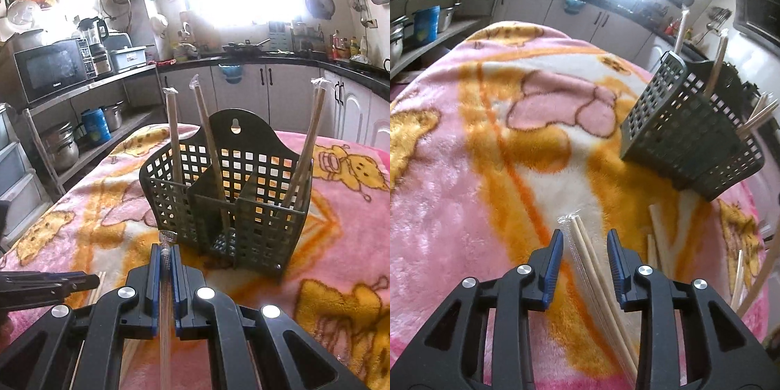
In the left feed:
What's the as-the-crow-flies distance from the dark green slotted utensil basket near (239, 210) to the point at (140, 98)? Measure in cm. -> roughly 179.1 cm
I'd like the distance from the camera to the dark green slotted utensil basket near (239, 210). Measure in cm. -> roughly 18.8 cm
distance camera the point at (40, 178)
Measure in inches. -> roughly 31.5 in
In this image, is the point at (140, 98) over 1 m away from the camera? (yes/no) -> yes
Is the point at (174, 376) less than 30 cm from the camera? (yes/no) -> yes
